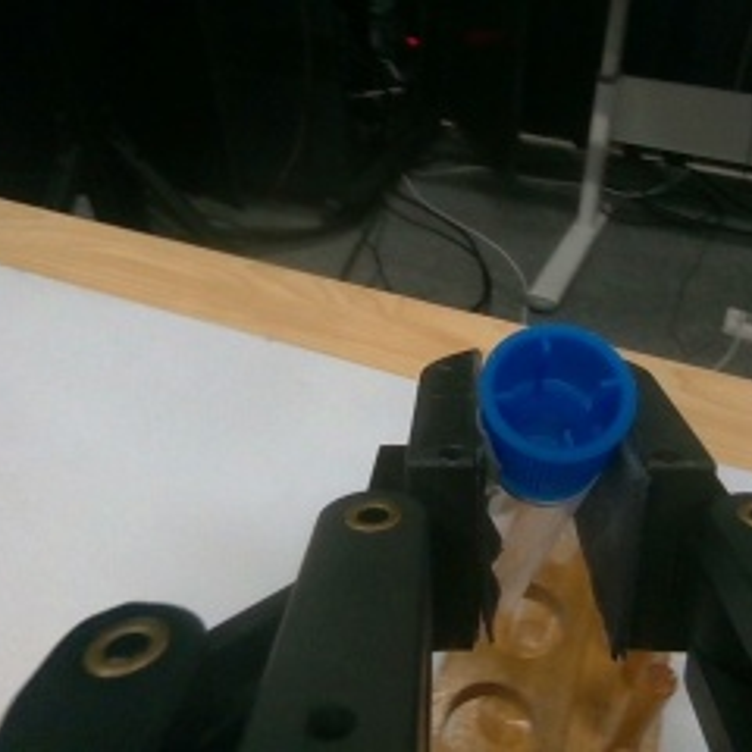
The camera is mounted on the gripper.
What gripper opening do I need for the blue cap at (559, 396) in mm? Format: JSON Answer: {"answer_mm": 18}
depth from camera for the blue cap at (559, 396)
I need it in mm. Format: JSON Answer: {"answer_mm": 90}
